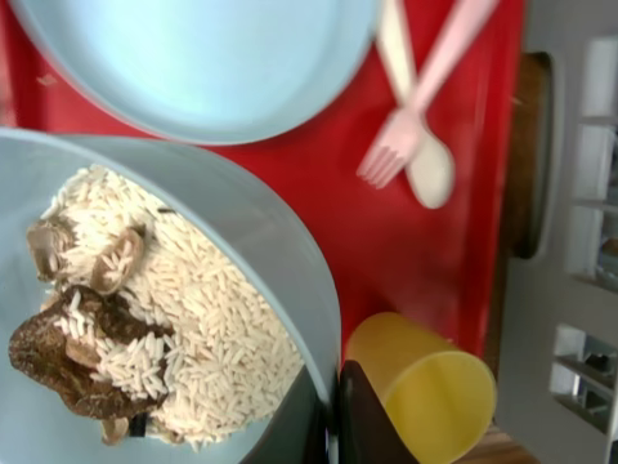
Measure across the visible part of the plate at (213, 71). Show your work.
Physical span ~ 15.0 cm
Opposite edges: (62, 72), (354, 72)
Apparent span = 354 - 62 = 292 px
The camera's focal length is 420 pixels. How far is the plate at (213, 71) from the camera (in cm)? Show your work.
Distance = focal length * physical span / apparent span = 420 * 15.0 / 292 = 21.6 cm
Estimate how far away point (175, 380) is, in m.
0.125
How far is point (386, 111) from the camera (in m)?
0.275
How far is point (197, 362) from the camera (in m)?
0.123
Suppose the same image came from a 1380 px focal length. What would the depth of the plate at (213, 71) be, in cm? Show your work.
Distance = focal length * physical span / apparent span = 1380 * 15.0 / 292 = 70.9 cm
